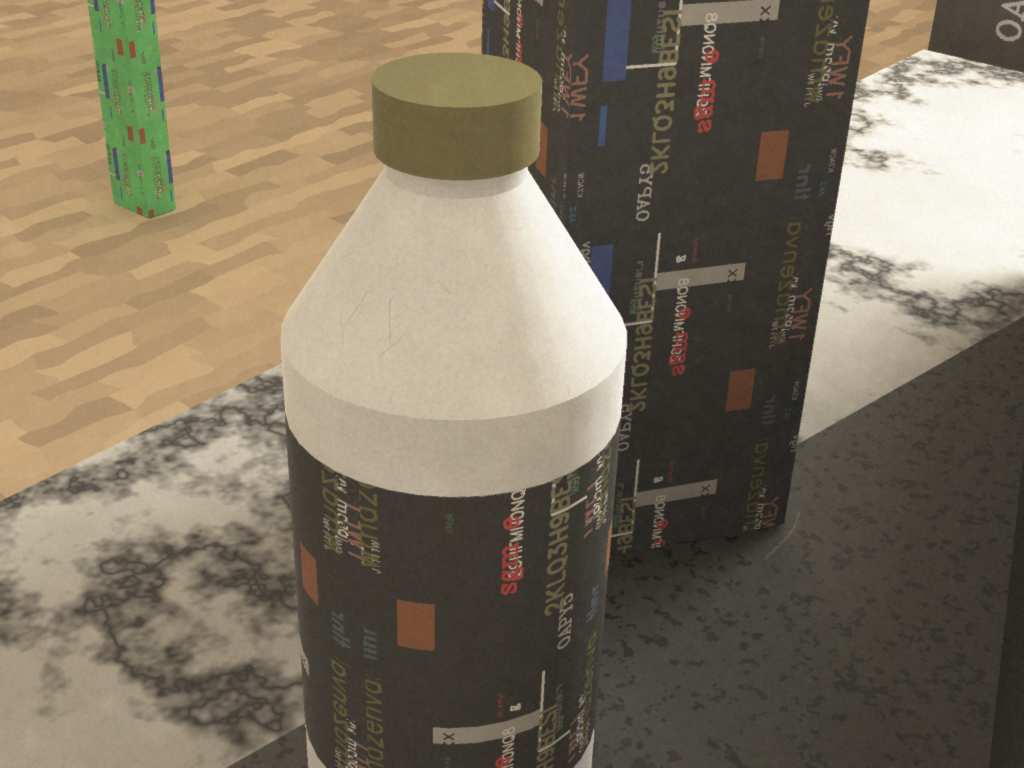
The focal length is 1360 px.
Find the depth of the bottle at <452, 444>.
approx. 9.4 inches
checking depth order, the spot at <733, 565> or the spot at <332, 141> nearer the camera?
the spot at <733, 565>
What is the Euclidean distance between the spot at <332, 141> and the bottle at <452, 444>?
approx. 106.0 inches
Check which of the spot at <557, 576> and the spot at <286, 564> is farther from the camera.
the spot at <286, 564>
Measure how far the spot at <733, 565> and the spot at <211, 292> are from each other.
approx. 77.1 inches
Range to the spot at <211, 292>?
approx. 88.7 inches
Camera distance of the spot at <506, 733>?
approx. 10.9 inches
